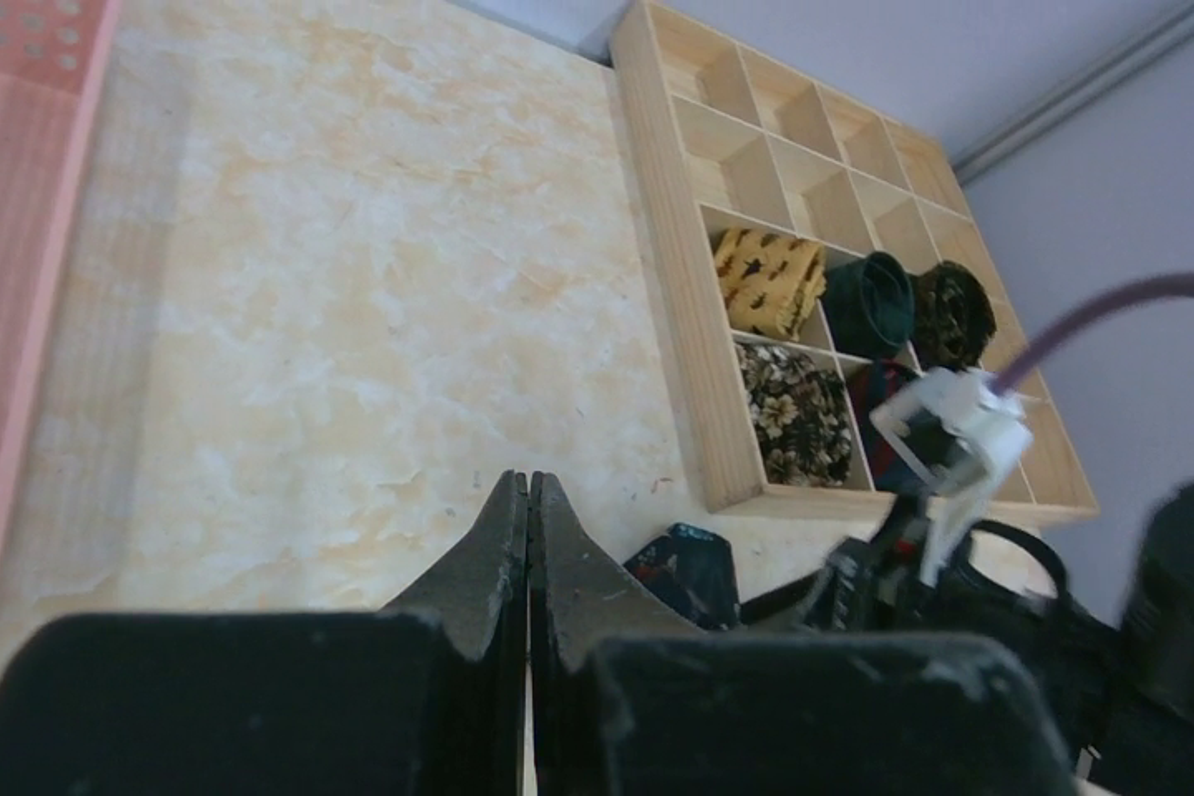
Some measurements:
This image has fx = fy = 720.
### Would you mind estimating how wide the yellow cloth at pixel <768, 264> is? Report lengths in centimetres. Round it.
roughly 8 centimetres

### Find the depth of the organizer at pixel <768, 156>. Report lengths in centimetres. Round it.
roughly 61 centimetres

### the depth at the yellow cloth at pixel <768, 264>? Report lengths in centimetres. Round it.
roughly 52 centimetres

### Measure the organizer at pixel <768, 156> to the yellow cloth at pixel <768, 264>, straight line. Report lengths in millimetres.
roughly 148 millimetres

